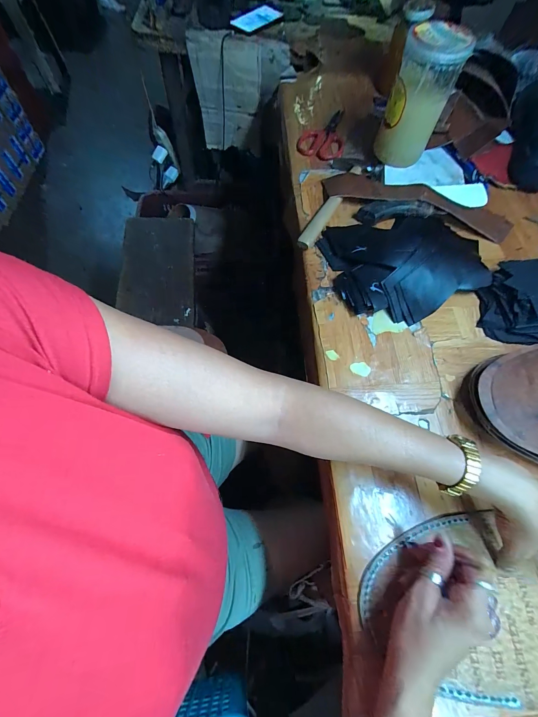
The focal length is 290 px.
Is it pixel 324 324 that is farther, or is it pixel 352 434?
pixel 324 324

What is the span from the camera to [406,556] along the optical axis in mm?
310

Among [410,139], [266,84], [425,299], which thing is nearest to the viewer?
[425,299]

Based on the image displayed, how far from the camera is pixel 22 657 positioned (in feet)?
0.454

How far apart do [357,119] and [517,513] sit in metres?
0.813

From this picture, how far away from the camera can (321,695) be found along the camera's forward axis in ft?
1.828

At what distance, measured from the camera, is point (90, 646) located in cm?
16.1

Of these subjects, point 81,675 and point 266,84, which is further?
point 266,84

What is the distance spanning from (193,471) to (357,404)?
172 millimetres

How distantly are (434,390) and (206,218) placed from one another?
3.377ft

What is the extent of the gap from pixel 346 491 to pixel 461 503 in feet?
0.456

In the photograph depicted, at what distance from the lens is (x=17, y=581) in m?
0.145

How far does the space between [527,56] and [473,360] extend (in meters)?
0.864

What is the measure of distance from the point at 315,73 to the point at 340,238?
568 millimetres

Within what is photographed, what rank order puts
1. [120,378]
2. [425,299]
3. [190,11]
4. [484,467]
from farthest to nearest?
[190,11], [425,299], [484,467], [120,378]

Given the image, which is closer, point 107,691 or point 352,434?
point 107,691

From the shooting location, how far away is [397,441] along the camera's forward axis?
275 mm

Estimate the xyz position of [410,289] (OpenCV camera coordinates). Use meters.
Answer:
(0.216, -0.104, 0.449)

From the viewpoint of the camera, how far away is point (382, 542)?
1.062ft

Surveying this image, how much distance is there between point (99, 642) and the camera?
16.4 centimetres

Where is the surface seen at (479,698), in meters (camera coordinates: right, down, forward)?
(0.199, 0.321, 0.266)

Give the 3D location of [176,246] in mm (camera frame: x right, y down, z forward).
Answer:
(-311, -374, 1007)

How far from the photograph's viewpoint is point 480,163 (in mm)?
584
